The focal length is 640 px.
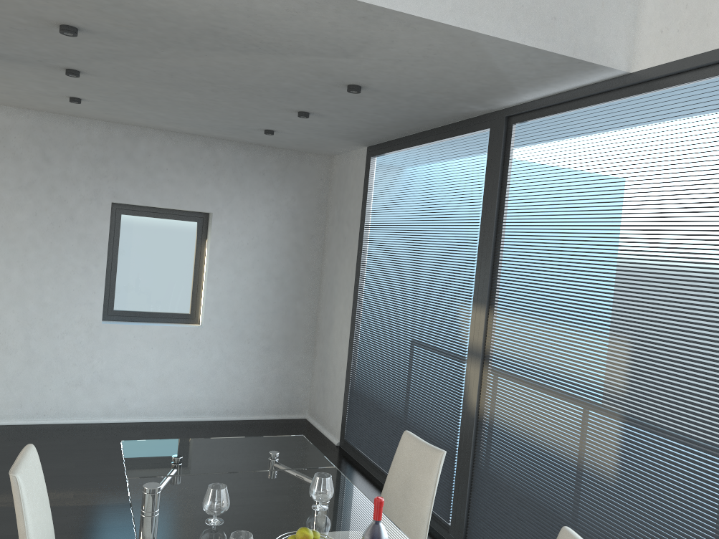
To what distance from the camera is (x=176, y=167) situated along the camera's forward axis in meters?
5.90

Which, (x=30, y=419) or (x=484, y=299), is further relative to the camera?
(x=30, y=419)

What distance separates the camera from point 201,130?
5615mm

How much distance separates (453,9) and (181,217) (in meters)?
4.21

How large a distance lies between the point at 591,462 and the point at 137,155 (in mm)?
4599

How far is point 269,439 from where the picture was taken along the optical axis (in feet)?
11.0

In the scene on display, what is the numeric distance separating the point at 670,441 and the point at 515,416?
3.23 ft

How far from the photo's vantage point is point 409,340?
4.68 meters

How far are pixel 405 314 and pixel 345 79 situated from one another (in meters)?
1.91

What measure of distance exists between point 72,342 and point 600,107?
474 centimetres

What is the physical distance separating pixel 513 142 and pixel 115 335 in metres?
3.97

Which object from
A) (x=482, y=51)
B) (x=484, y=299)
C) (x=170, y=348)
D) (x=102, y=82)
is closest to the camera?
(x=482, y=51)

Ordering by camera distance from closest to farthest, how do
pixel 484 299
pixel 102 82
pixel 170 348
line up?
1. pixel 484 299
2. pixel 102 82
3. pixel 170 348

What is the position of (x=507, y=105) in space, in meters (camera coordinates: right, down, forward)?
(0.86, -0.96, 3.72)

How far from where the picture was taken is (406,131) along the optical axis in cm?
480

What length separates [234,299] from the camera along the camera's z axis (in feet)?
20.3

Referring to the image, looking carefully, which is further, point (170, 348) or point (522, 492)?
point (170, 348)

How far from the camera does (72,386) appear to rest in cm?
567

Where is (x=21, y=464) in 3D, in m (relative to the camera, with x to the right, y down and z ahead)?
(-1.13, 0.65, 2.13)

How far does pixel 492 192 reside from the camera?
385cm

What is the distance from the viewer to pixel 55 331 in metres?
5.59

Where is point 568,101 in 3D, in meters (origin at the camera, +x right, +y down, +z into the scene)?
(1.09, -0.88, 3.32)

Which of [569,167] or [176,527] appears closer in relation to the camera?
[176,527]
